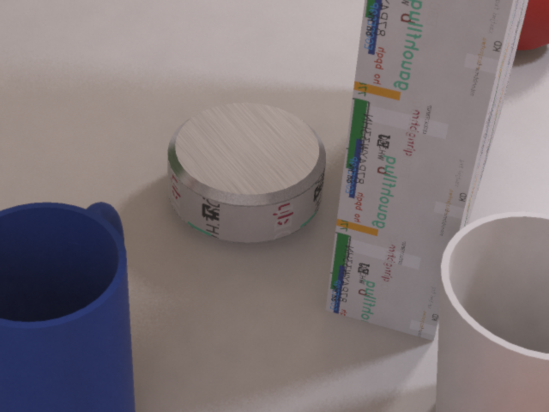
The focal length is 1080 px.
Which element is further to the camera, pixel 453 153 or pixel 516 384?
pixel 453 153

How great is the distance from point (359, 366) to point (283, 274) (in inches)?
2.73

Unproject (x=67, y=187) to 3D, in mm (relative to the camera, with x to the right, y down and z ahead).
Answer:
(-115, -10, 597)

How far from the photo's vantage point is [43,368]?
39.3 centimetres

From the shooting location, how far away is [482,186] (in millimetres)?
616

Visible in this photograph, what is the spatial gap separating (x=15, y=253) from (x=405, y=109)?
16.9cm

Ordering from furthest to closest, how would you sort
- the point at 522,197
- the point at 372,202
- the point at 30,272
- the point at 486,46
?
the point at 522,197, the point at 372,202, the point at 30,272, the point at 486,46

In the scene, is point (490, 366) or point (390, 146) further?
point (390, 146)

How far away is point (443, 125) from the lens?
44.4cm

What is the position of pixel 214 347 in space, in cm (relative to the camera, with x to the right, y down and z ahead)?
(-2.9, 6.8, 51.8)

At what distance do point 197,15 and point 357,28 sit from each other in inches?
4.27

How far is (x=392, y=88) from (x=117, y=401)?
0.551 feet

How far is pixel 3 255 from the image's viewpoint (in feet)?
1.413

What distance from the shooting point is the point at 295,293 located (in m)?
0.547

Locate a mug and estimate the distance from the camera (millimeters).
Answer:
(57, 283), 452 millimeters

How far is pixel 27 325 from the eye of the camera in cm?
37.8

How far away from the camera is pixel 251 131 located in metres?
0.585

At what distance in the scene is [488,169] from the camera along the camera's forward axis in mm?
627
